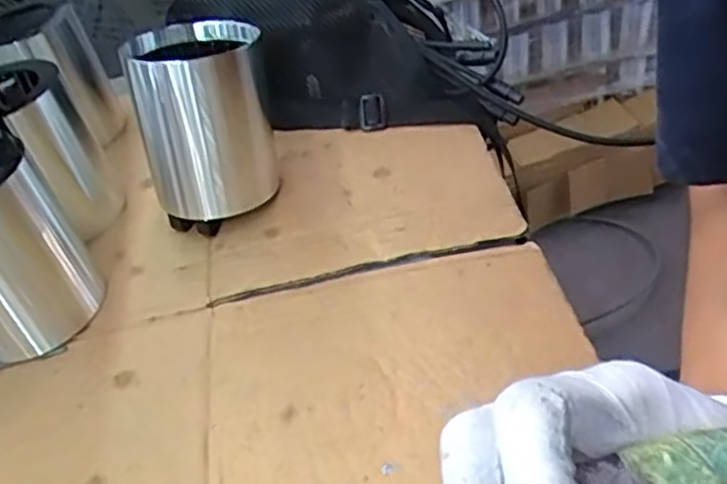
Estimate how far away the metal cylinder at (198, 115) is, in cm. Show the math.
Endpoints: (163, 27), (215, 235)
True size ≈ 14.8 cm
Apparent size = √((215 − 163)² + (235 − 27)²) = 214 px
Focal length ≈ 700 px
Distance from the camera = focal length × true size ÷ apparent size = 700 × 14.8 ÷ 214 = 48.4 cm
